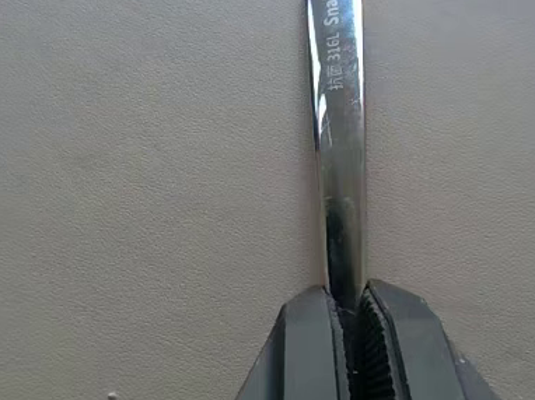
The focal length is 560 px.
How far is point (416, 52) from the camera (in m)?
0.119
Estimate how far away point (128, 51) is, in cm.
12.0
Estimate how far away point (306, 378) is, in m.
0.070
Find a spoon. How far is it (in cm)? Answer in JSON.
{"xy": [335, 122], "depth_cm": 11.0}
